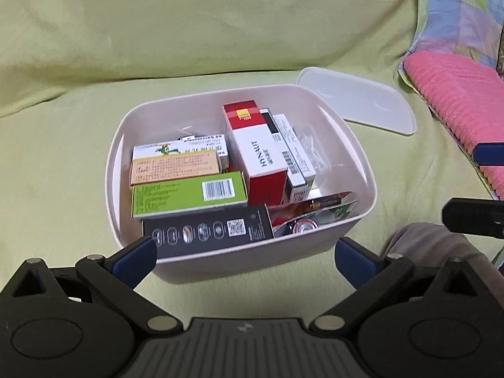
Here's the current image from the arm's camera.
| closest to lens, the green box near 201,192 or the pink knitted cloth near 467,94 | The green box. |
| the green box near 201,192 len | 12 centimetres. |
| farther from viewpoint the white lid vs the black box near 192,233 | The white lid. |
